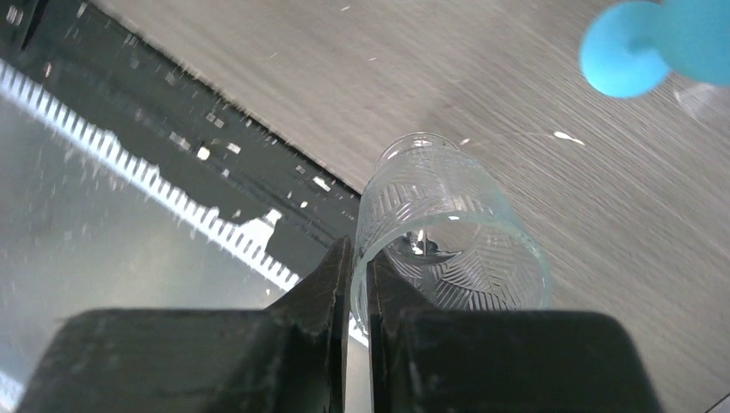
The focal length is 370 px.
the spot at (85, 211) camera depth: 41 centimetres
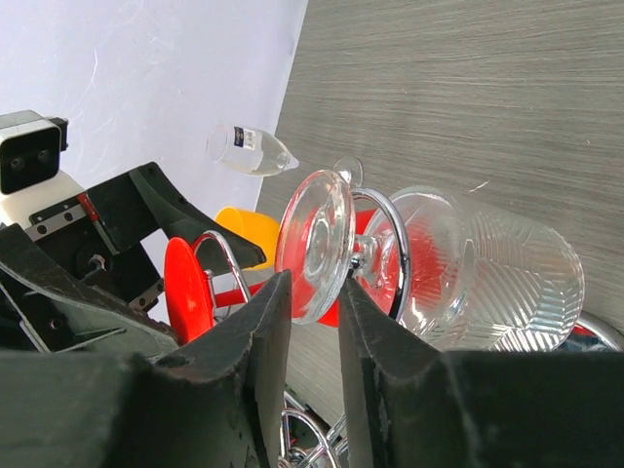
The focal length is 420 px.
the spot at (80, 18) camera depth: 62 centimetres
